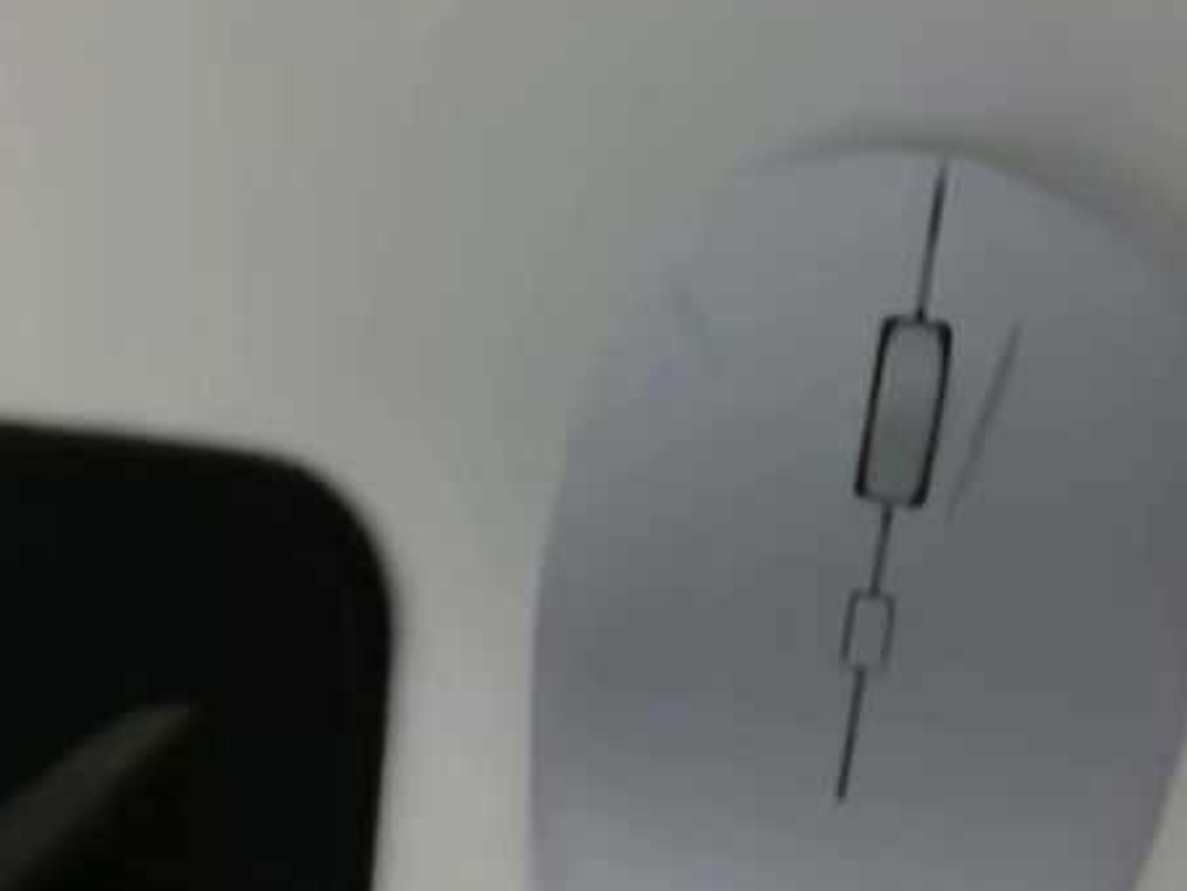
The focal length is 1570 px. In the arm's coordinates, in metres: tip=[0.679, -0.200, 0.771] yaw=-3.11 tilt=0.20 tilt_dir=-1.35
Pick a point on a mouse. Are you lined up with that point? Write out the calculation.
Mouse: pixel (871, 577)
Spot straight below the gripper: (788, 594)
Error right in the picture ≈ 0.008 m
Error up in the picture ≈ 0.002 m
Picture right, in the arm's axes = (cos(yaw), sin(yaw)) = (cos(-3.11), sin(-3.11)) = (-1.000, -0.032)
Picture up, in the arm's axes = (-sin(yaw), cos(yaw)) = (0.032, -1.000)
Move = error right · picture right + error up · picture up = 0.008 · (-1.000, -0.032) + 0.002 · (0.032, -1.000) = (-0.008, -0.002) m
Goal = tip + move = (0.679, -0.200) + (-0.008, -0.002) = (0.671, -0.202) m
Length of the move = √((-0.008)² + (-0.002)²) = 0.008 m
Lined up (within 0.02 m)? 0.008 < 0.02, so yes
